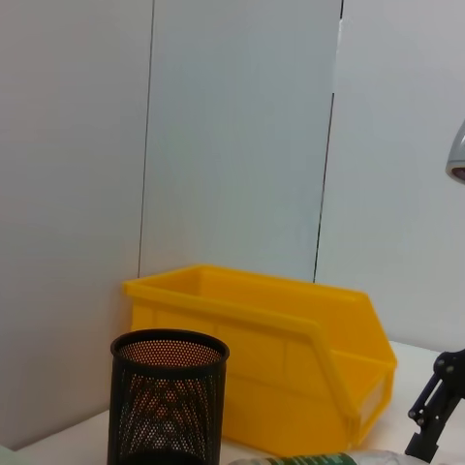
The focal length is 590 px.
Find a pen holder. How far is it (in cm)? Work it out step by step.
Position in the image: (167, 397)
Edges: (110, 396), (223, 399)
Apparent size = sqrt((223 - 110)^2 + (399 - 396)^2) = 113 px
True size: about 7.7 cm
Distance = focal length * true size / apparent size = 590 * 7.7 / 113 = 40.2 cm
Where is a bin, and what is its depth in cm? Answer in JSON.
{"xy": [291, 359], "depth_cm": 45.6}
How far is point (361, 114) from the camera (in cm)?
84.5
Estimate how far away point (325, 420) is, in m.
0.449
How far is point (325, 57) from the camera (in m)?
0.829
